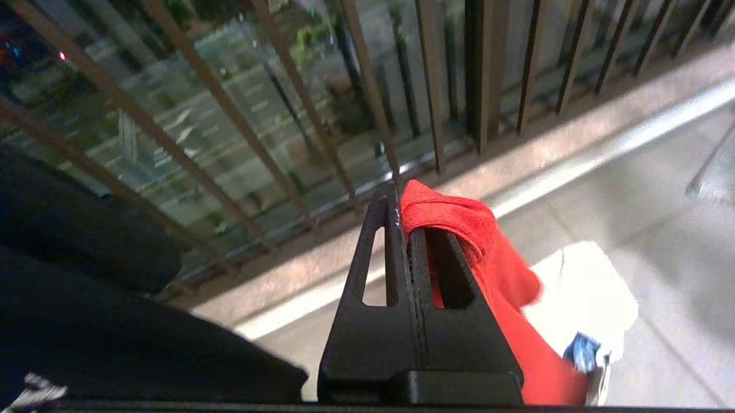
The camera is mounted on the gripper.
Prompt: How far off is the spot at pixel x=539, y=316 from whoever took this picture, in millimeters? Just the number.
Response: 770

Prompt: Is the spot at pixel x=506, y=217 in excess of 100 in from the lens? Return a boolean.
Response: False

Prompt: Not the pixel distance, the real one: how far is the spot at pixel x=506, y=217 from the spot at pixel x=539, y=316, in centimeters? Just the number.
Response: 52

